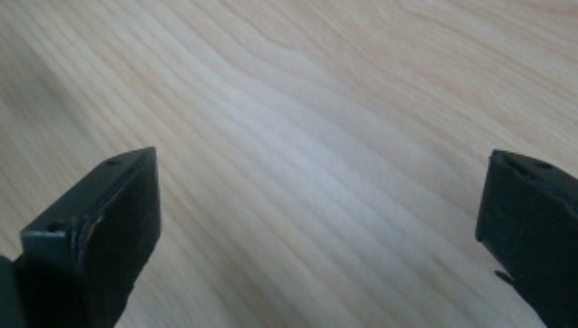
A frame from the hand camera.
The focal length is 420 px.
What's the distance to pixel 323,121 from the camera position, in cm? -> about 14.5 cm
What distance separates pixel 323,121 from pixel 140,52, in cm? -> about 8.0 cm
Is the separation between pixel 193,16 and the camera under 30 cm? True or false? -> true
